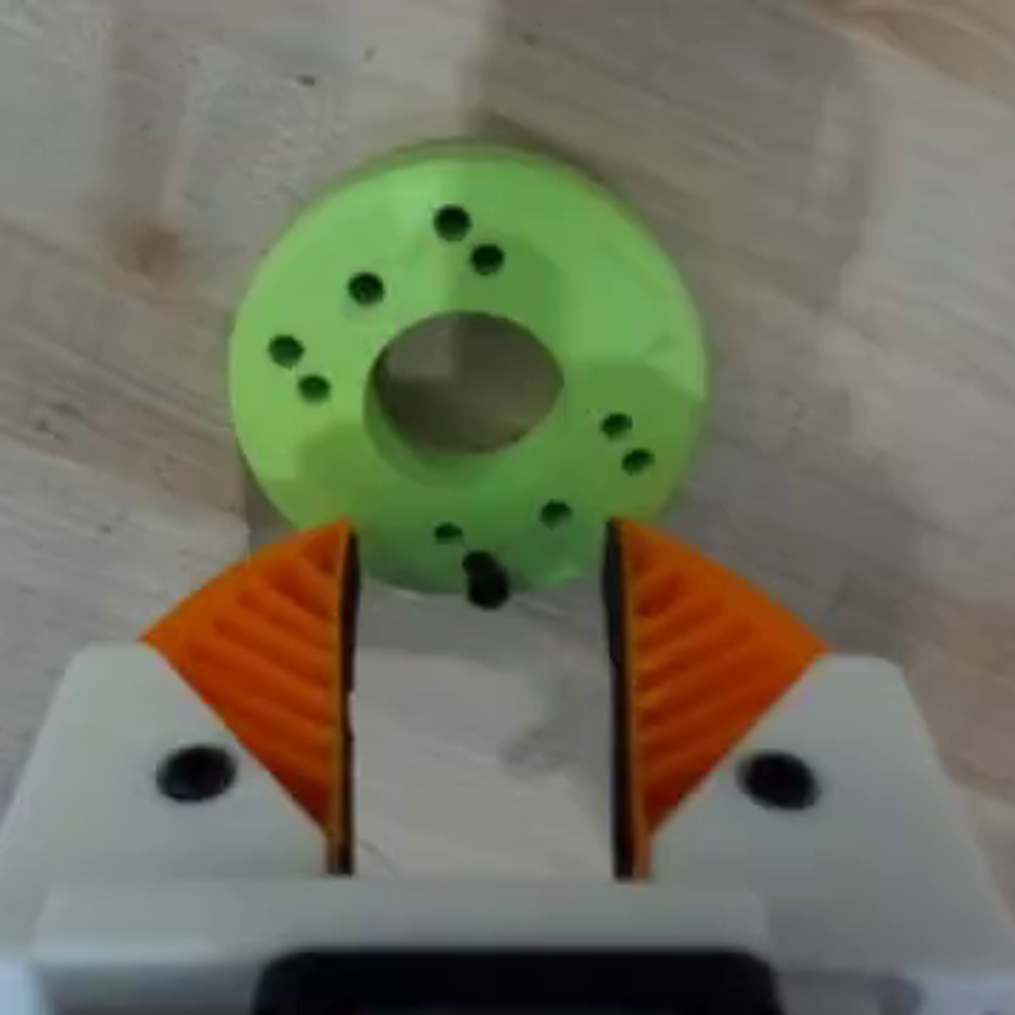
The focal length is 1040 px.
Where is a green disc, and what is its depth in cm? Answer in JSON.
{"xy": [466, 228], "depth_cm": 17.7}
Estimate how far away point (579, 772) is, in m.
0.261
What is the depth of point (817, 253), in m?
0.195
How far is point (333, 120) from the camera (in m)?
0.186
